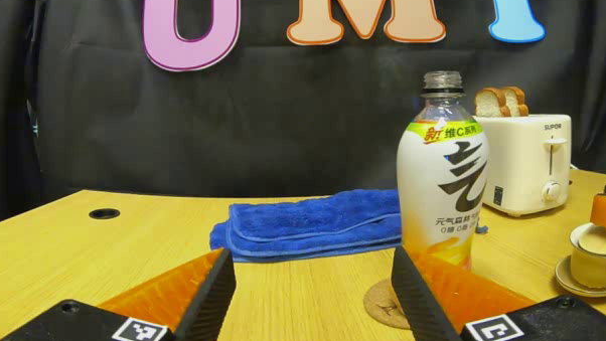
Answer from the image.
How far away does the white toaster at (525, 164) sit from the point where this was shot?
16.1 inches
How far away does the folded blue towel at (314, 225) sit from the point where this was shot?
16.8 inches
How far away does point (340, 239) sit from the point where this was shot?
15.5 inches
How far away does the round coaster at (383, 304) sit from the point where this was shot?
10.3 inches
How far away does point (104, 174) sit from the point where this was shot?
27.1 inches
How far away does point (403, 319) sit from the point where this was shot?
9.2 inches
